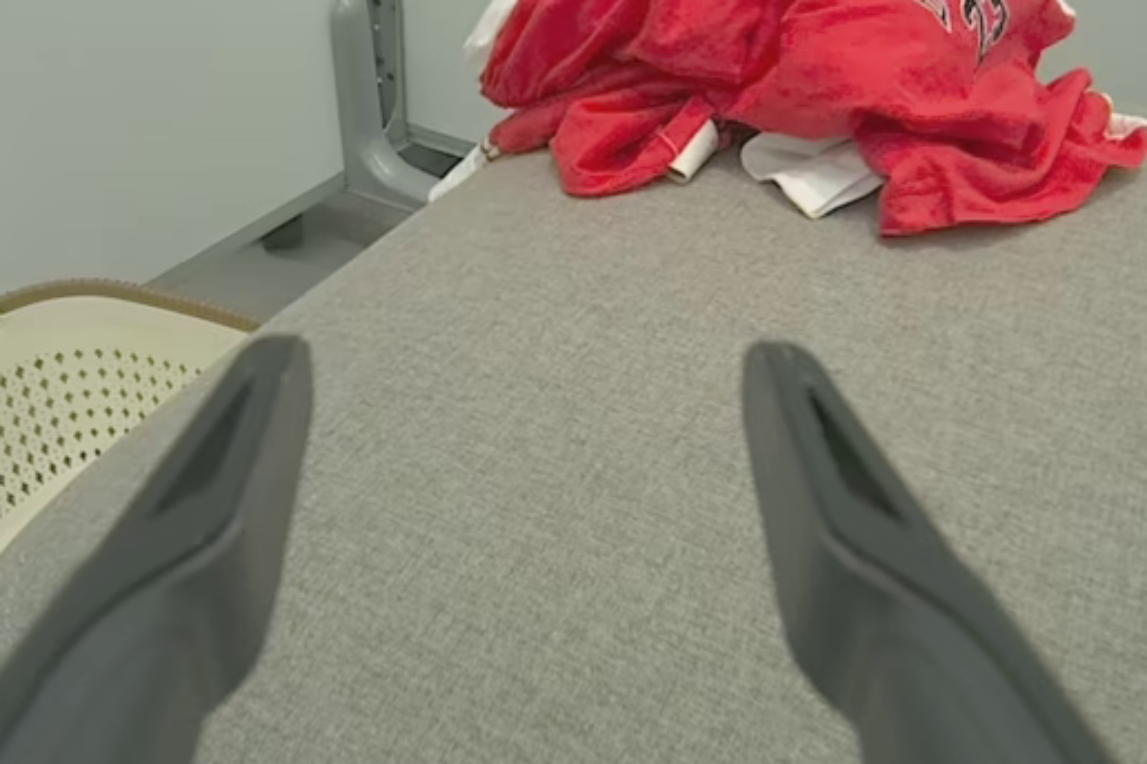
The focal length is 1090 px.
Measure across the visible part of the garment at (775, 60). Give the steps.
Real size ≈ 24.5 cm
Edge pixels: (500, 25), (1109, 103)
Size in pixels = √((1109 - 500)² + (103 - 25)²) = 614 px
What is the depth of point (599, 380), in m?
0.318
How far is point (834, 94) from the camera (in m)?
0.372
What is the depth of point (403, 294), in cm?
37.4
